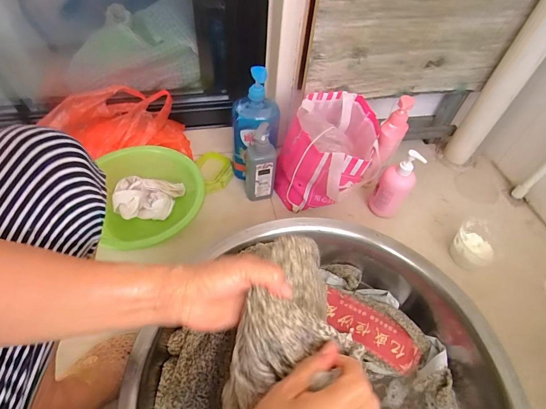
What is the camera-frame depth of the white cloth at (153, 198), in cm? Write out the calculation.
Opposite edges: (115, 186), (183, 195)
Real size across the view: about 16.2 cm
Apparent size = sqrt((183 - 115)^2 + (195 - 186)^2) = 69 px
Focal length: about 330 px
Distance = focal length * real size / apparent size = 330 * 16.2 / 69 = 77.5 cm
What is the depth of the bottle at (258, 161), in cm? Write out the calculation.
Opposite edges: (262, 122), (260, 199)
Real size across the view: about 18.4 cm
Apparent size = sqrt((262 - 260)^2 + (199 - 122)^2) = 77 px
Distance = focal length * real size / apparent size = 330 * 18.4 / 77 = 78.9 cm
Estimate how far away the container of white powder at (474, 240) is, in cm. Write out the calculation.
Opposite edges: (471, 218), (471, 270)
Real size across the view: about 11.9 cm
Apparent size = 270 - 218 = 52 px
Distance = focal length * real size / apparent size = 330 * 11.9 / 52 = 75.5 cm
